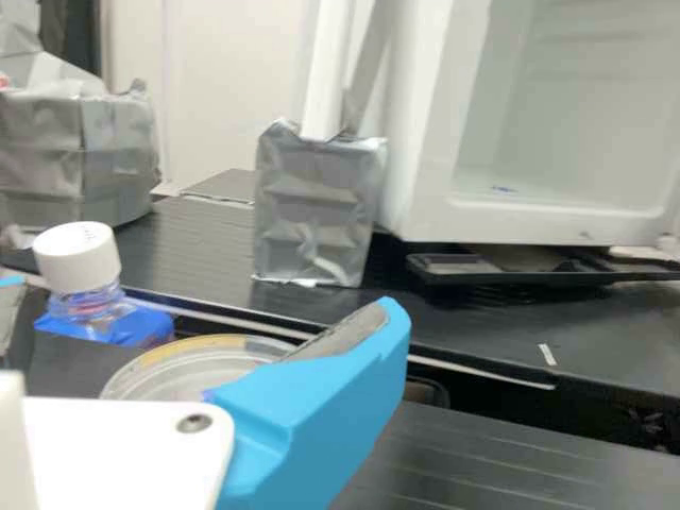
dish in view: true
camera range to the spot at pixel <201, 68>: 44.2 in
